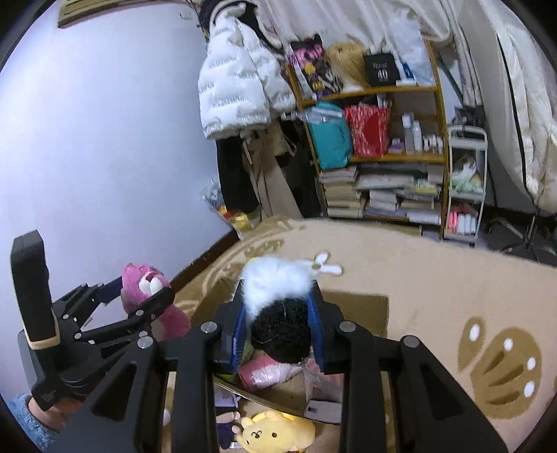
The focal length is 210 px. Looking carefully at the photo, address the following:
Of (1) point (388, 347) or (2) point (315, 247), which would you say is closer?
(1) point (388, 347)

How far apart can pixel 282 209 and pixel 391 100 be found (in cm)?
86.2

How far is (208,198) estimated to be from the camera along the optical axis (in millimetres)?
1197

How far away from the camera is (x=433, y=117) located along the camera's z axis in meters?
0.77

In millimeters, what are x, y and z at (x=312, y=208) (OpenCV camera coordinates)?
(211, -137, 1285)

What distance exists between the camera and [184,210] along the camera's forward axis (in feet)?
3.95

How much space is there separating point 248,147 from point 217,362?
1099 millimetres

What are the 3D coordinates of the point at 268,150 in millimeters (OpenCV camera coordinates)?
(-48, -434, 1095)

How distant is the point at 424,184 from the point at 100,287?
1.19 meters

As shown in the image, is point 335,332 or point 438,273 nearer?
point 335,332

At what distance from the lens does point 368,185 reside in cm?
101.3

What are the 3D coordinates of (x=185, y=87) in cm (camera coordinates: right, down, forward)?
(-57.4, -89.3, 102.8)

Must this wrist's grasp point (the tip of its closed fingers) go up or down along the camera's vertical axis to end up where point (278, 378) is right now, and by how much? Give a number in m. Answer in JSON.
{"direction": "down", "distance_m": 0.166}

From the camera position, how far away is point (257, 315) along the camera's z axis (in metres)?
0.10

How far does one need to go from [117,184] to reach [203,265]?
2.470ft

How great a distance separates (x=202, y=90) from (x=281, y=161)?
1.894 feet

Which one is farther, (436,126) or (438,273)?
(436,126)

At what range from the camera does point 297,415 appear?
14.0cm

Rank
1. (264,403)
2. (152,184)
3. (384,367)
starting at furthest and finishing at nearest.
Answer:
(152,184), (264,403), (384,367)

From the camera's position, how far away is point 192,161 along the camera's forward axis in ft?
3.86

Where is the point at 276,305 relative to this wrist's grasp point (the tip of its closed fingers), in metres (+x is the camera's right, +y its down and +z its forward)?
(-0.002, -0.001, -0.031)

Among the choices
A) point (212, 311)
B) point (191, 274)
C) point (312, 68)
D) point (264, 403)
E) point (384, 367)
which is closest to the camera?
point (384, 367)

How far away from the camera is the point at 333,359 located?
0.07m

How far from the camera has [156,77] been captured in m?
0.88

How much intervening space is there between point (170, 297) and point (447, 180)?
1.08m

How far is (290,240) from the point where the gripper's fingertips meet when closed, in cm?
42.9

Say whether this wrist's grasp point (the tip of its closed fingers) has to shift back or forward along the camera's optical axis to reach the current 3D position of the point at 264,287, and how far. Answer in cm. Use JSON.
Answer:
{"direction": "back", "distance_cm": 2.7}
